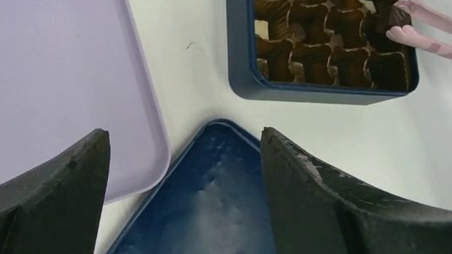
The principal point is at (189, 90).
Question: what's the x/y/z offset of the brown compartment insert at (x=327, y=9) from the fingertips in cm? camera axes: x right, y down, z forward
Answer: (14.1, -10.0, 21.2)

